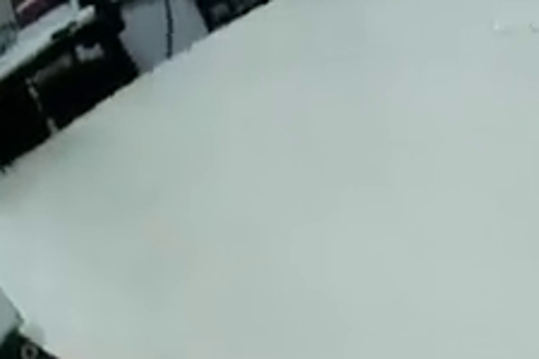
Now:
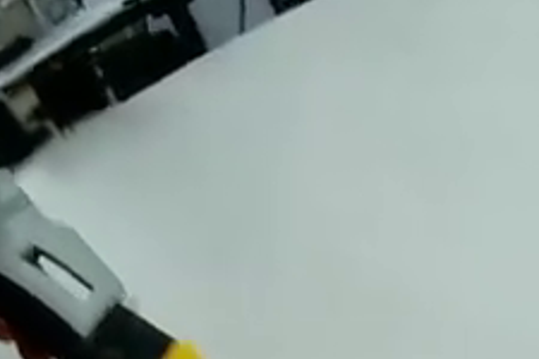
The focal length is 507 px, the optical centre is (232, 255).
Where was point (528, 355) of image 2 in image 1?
[455, 342]
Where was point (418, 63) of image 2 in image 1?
[343, 71]
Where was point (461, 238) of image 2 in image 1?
[384, 236]
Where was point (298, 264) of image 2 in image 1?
[227, 276]
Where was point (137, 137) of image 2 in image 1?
[74, 166]
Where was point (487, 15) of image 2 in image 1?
[412, 18]
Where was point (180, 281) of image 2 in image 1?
[117, 301]
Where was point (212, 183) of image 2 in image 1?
[144, 204]
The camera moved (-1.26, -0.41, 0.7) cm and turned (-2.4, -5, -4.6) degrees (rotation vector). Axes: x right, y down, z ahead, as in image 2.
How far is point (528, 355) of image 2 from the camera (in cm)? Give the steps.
In image 1: (455, 342)
Lens distortion: too large to triangulate
Depth ≈ 15.6 cm
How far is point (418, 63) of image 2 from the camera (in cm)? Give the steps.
In image 1: (343, 71)
Lens distortion: too large to triangulate
Depth ≈ 37.4 cm
